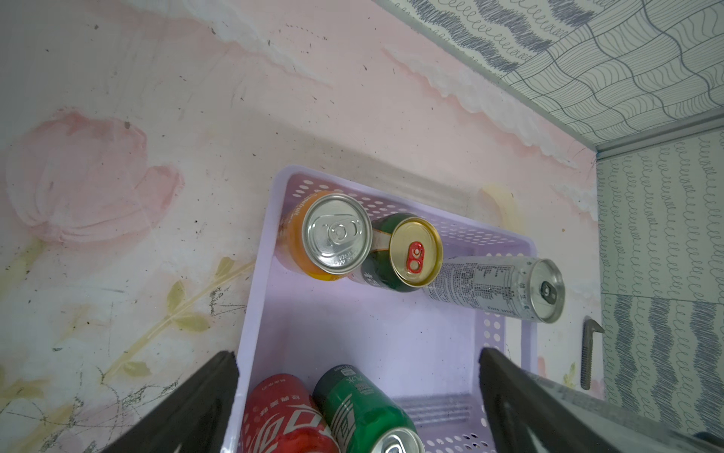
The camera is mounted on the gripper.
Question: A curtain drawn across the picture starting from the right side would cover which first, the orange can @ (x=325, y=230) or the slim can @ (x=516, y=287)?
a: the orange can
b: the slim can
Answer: b

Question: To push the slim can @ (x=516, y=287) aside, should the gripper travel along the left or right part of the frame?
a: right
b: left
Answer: a

